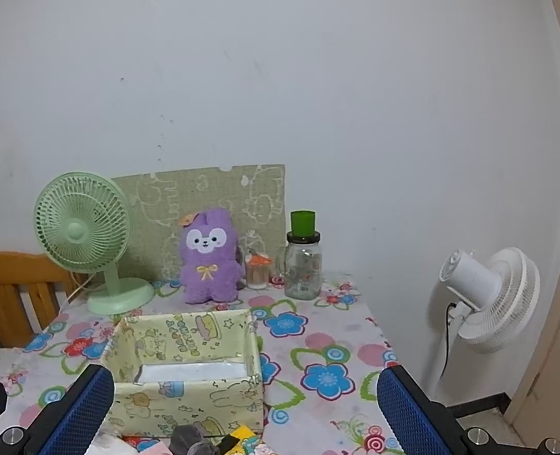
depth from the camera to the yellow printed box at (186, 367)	432 mm
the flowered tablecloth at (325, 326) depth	572 mm
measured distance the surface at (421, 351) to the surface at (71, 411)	1059 mm
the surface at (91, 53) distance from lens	633 mm
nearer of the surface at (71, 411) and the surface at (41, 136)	the surface at (71, 411)
